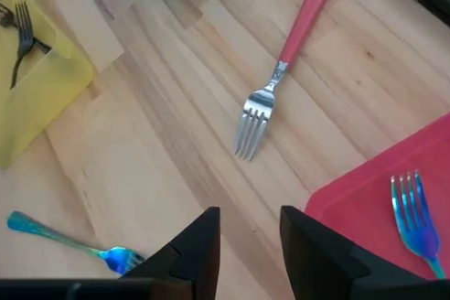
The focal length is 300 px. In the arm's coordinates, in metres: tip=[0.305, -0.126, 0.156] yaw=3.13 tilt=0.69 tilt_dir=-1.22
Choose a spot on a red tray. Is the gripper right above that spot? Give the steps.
Red tray: pixel (447, 156)
Where the gripper would land: (289, 235)
Error right in the image: about 0.129 m
Error up in the image: about 0.061 m
Image right, in the arm's axes = (cos(yaw), sin(yaw)) = (cos(3.13), sin(3.13)) = (-1.000, 0.012)
Image up, in the arm's axes = (-sin(yaw), cos(yaw)) = (-0.012, -1.000)
Move = error right * image right + error up * image up = 0.129 * (-1.000, 0.012) + 0.061 * (-0.012, -1.000) = (-0.130, -0.059) m
New position = tip + move = (0.305, -0.126) + (-0.130, -0.059) = (0.175, -0.185) m
Length of the move = sqrt((-0.130)^2 + (-0.059)^2) = 0.143 m
Lined up (within 0.02 m)? 0.143 >= 0.02, so no
